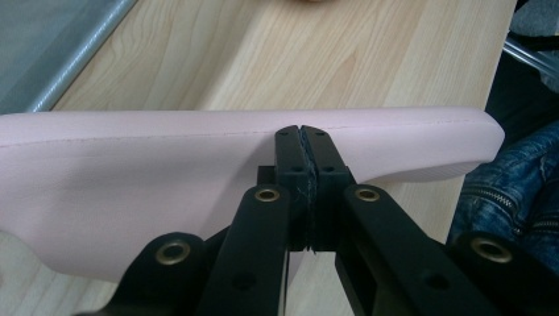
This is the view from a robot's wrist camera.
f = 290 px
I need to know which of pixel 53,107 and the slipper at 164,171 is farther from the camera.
Pixel 53,107 is farther.

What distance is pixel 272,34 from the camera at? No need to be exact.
Depth: 23 centimetres.

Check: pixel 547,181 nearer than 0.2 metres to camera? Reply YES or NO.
NO

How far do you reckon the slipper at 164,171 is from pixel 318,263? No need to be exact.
12 centimetres

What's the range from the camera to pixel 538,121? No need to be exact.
It's roughly 30 centimetres from the lens.

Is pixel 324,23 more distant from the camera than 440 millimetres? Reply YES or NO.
NO

